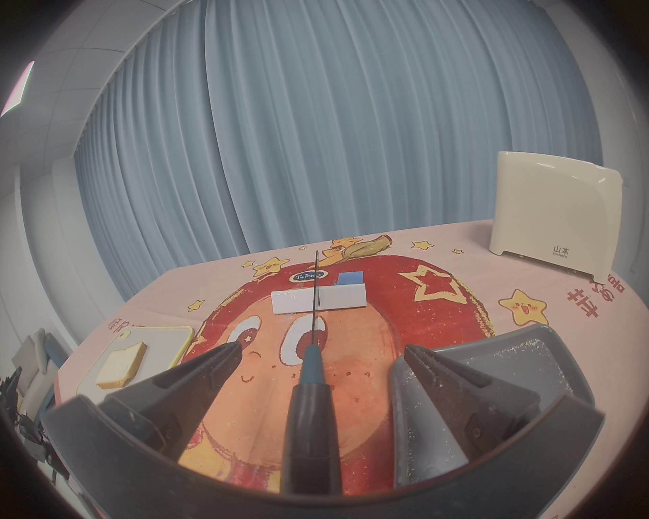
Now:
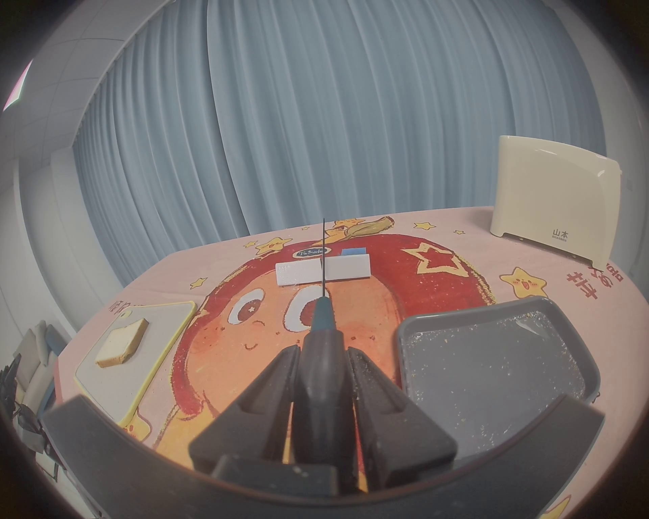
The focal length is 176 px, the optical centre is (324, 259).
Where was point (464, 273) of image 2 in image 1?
[463, 299]
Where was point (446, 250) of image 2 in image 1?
[445, 273]
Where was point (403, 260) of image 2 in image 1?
[401, 285]
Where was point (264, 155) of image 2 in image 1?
[262, 171]
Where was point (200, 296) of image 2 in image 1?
[198, 321]
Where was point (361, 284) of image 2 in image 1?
[357, 314]
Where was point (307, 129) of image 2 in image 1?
[304, 144]
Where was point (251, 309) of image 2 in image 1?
[248, 339]
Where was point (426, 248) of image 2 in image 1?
[424, 271]
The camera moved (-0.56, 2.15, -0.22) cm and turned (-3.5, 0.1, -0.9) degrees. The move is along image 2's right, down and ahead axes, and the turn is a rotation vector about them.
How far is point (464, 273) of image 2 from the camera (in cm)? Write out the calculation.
Match in image 1: (463, 299)
Lens distortion: too large to triangulate
Depth by eye ≈ 16.7 cm
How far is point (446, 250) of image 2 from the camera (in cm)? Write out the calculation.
Match in image 1: (445, 273)
Lens distortion: too large to triangulate
Depth by eye ≈ 21.4 cm
